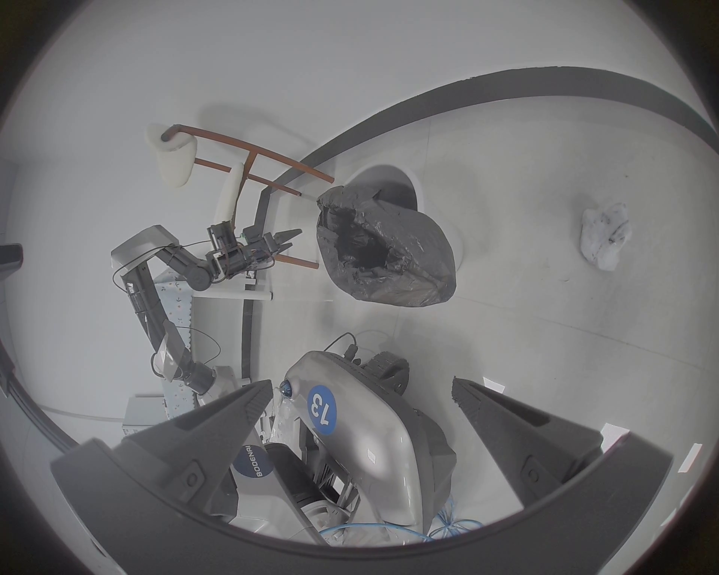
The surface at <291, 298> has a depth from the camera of 104 centimeters.
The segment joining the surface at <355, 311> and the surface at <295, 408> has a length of 34 centimeters.
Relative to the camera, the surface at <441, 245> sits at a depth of 22 centimeters.
